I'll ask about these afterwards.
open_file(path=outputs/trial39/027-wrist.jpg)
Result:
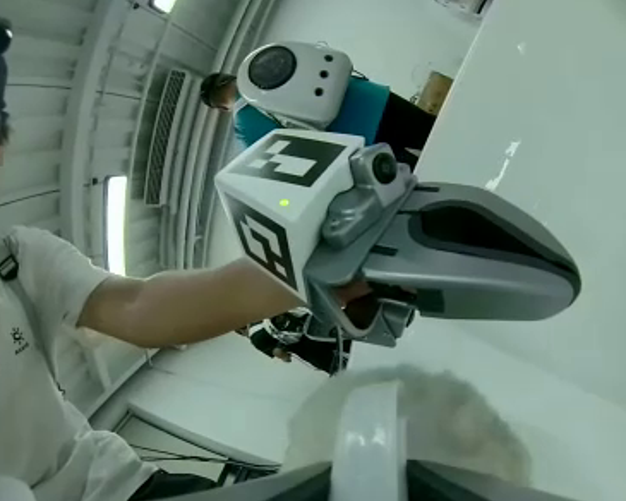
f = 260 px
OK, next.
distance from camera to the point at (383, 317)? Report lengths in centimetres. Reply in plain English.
The point at (383, 317) appears at a camera distance of 18.9 centimetres.
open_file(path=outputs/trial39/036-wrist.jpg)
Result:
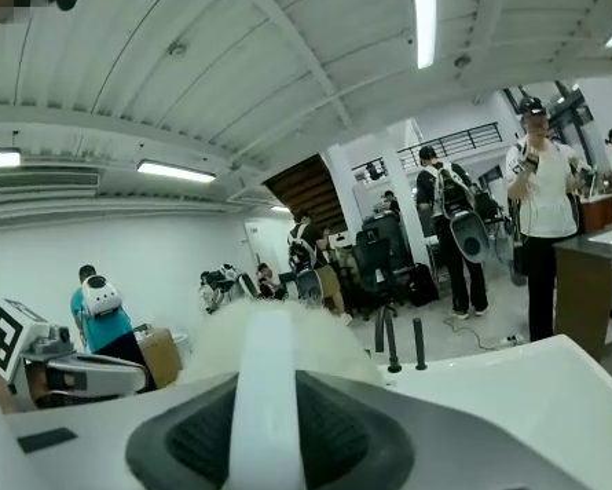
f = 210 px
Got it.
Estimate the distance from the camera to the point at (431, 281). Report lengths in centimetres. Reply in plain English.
The point at (431, 281) appears at a camera distance of 257.6 centimetres.
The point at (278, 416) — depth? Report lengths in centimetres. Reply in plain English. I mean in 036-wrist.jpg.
Along the camera's viewing axis, the point at (278, 416) is 6.5 centimetres out.
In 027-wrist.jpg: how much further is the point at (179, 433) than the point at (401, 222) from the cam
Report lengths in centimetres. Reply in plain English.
The front-to-back separation from the point at (401, 222) back to the point at (179, 433) is 206.1 centimetres.
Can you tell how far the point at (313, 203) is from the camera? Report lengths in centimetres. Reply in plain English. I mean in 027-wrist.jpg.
From the lens, the point at (313, 203) is about 14.0 centimetres away.
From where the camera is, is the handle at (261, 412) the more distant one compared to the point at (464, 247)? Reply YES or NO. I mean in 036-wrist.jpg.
NO
